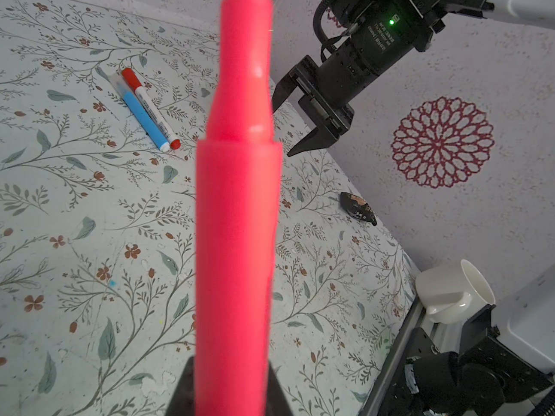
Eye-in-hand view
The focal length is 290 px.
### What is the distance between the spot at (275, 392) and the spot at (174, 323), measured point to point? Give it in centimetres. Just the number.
22.9

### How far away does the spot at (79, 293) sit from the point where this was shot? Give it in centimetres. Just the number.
23.0

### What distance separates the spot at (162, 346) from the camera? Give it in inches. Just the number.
10.0

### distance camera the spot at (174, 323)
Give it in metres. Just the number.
0.272

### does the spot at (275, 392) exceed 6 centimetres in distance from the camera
Yes.

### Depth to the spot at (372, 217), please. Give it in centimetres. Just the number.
62.2

